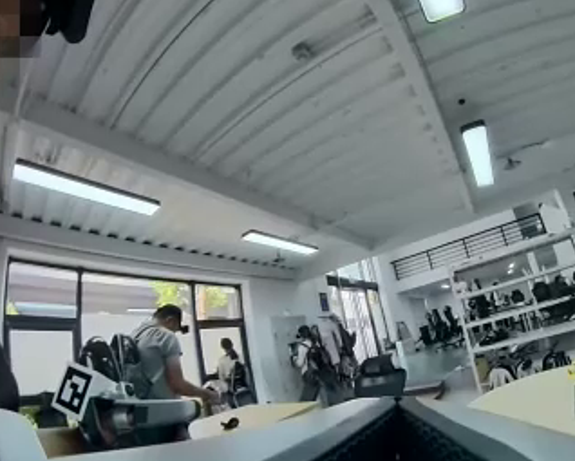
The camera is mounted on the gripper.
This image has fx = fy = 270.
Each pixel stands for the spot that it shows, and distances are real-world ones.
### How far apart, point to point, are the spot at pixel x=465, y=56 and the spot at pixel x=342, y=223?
roughly 286 centimeters

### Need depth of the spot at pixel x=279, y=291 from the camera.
roughly 541 centimeters

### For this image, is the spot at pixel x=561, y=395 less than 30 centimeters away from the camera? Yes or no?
no

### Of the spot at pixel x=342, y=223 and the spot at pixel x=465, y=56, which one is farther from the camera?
the spot at pixel x=342, y=223

